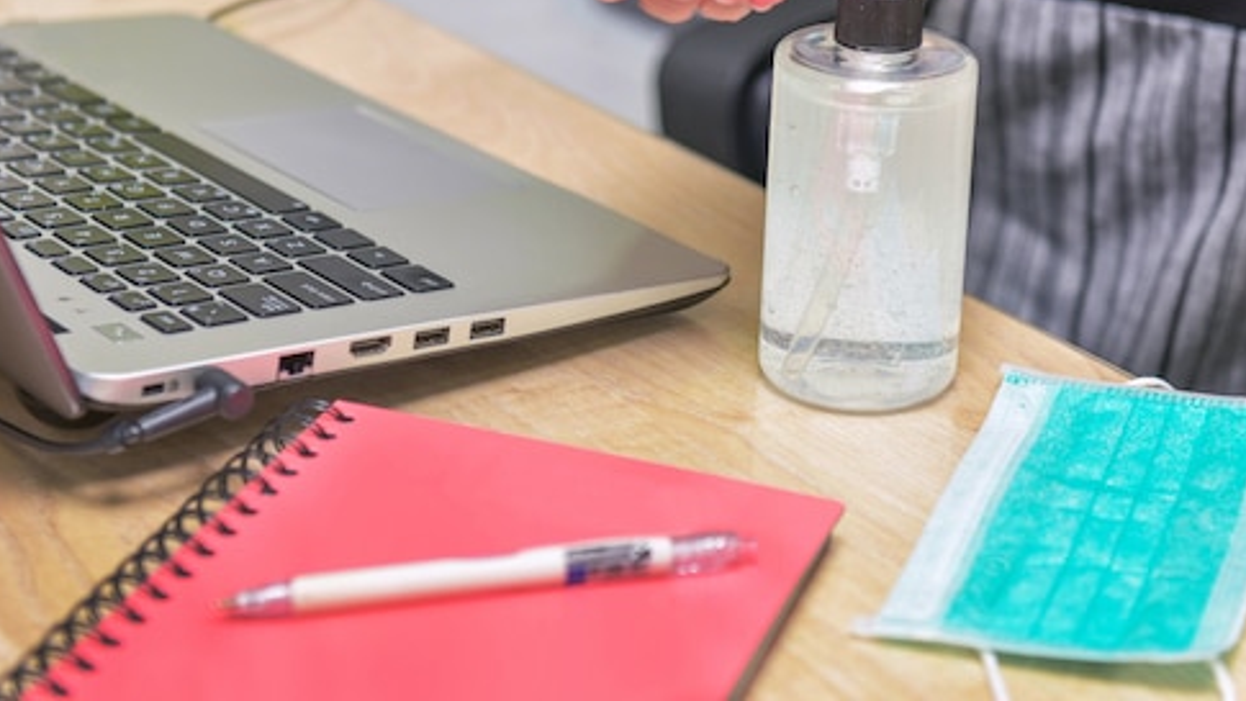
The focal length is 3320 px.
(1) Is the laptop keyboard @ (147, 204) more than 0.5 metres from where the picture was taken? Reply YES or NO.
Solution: YES.
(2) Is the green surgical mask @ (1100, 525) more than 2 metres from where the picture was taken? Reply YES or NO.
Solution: NO.
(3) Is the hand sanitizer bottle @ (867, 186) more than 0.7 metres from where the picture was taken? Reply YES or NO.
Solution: YES.
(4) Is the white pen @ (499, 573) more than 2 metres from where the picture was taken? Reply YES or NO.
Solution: NO.
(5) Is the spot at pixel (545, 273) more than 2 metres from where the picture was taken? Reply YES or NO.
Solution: NO.
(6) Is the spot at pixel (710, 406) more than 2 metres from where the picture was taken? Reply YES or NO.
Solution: NO.
